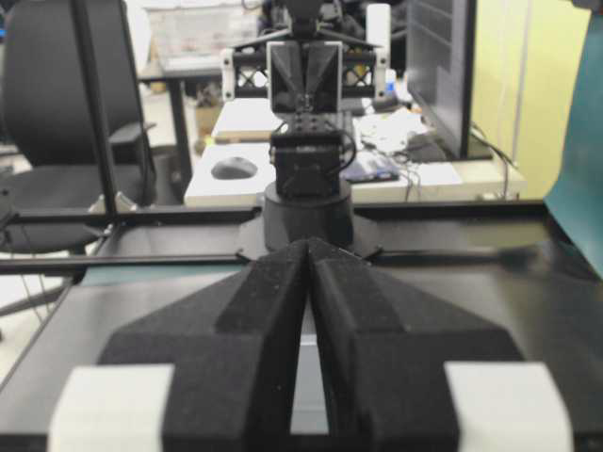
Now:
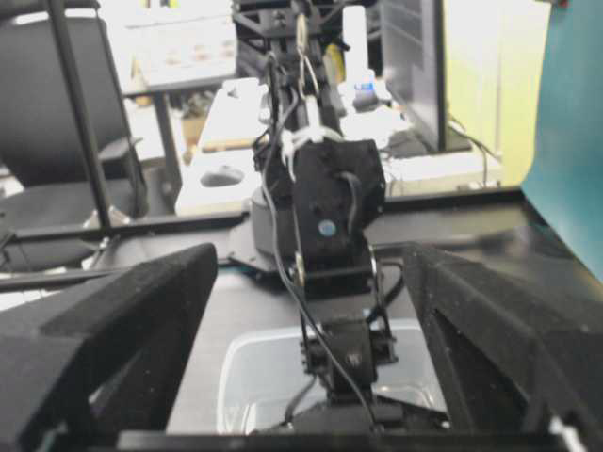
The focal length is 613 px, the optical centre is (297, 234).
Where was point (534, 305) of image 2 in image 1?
on the gripper
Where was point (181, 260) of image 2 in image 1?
moved
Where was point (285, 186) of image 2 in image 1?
[300, 184]
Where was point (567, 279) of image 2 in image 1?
[591, 302]
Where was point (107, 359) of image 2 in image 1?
on the gripper
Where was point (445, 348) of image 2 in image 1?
on the gripper
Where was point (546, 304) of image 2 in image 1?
on the gripper
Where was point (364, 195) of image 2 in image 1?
moved
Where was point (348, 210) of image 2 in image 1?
moved
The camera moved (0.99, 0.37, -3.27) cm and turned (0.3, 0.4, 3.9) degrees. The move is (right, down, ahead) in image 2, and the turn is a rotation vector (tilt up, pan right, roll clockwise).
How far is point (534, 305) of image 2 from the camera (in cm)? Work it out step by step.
Match in image 1: it moves with the camera, so can't triangulate
Estimated depth ≈ 9.9 cm
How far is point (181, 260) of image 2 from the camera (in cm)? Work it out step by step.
Match in image 1: it moved, so can't triangulate
Estimated depth ≈ 13.8 cm
